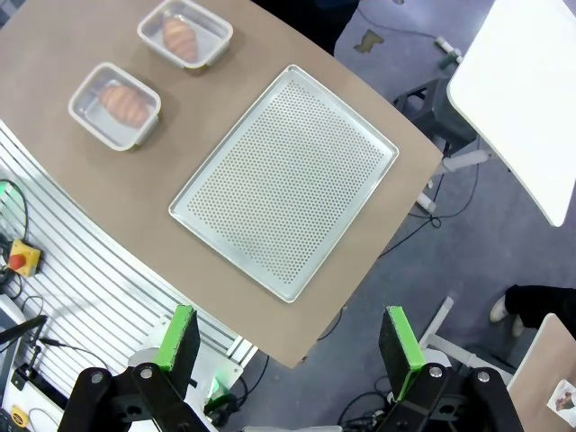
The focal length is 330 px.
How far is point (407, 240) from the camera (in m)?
1.654
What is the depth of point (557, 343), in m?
0.930
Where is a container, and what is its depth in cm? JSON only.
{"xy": [119, 135], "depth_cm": 59.3}
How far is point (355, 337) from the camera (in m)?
1.595
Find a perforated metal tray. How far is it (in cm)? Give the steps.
Pixel: (274, 197)
Edge pixels: (227, 258), (347, 105)
Apparent size = √((347 − 227)² + (258 − 105)²) = 194 px
Actual size ≈ 40.8 cm
Depth = focal length × actual size / apparent size = 330 × 40.8 / 194 = 69.4 cm
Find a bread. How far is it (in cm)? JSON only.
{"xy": [181, 42], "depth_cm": 59.3}
